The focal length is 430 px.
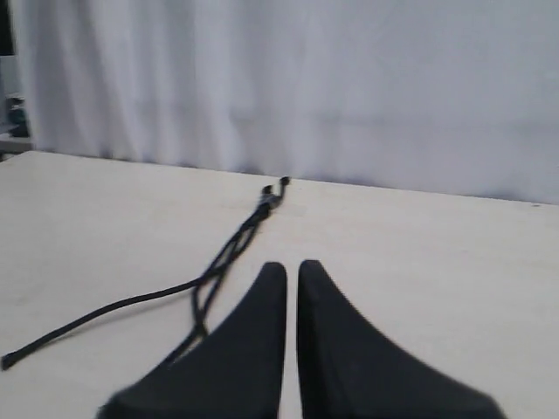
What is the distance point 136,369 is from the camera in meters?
0.387

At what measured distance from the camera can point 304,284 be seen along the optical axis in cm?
10.0

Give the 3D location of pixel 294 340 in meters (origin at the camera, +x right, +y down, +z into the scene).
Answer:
(0.016, 0.141, 0.415)

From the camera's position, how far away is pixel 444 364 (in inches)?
15.09

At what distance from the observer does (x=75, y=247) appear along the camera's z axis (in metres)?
0.578

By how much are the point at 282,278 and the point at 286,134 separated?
654 mm

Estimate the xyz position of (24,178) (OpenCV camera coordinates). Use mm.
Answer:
(-471, -26, 807)

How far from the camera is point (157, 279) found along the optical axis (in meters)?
0.507

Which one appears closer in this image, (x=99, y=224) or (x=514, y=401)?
(x=514, y=401)

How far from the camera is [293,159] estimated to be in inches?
30.09

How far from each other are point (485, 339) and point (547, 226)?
272mm

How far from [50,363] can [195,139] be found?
0.487 meters

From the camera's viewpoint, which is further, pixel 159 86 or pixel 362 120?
pixel 159 86

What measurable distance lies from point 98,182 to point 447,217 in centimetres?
59.3

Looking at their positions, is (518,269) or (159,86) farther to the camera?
(159,86)

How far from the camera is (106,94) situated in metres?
0.828

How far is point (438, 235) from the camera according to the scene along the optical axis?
582mm

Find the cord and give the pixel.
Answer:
[219,263]
